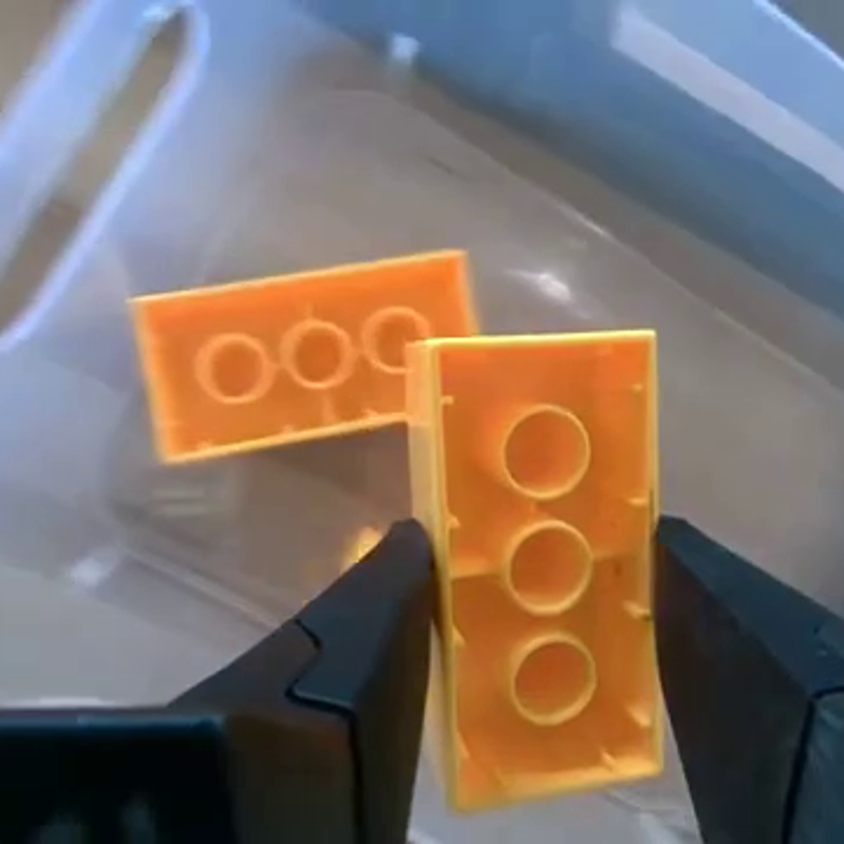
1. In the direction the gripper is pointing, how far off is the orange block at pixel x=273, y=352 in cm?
4.8
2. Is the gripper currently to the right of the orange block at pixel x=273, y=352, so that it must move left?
Yes.
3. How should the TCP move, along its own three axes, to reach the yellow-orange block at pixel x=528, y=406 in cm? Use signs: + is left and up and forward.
0.3, 2.3, -0.3
